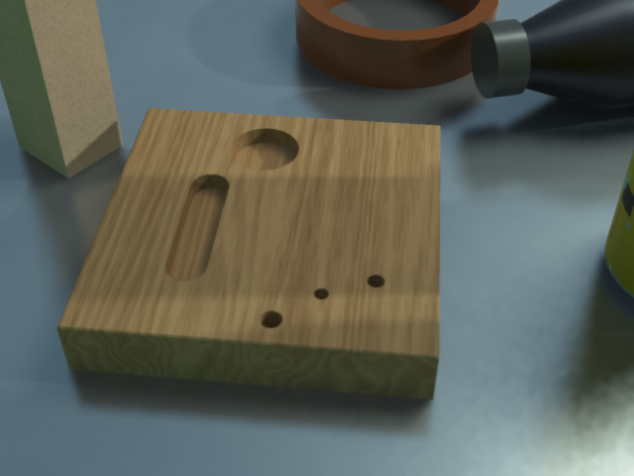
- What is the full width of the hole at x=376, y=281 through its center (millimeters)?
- 6mm
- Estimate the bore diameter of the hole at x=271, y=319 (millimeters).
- 7mm
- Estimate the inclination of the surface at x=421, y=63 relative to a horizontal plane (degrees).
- 90 degrees
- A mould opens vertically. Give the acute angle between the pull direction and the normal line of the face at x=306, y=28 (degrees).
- 90 degrees
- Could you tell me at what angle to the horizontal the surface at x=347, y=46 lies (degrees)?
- 90 degrees
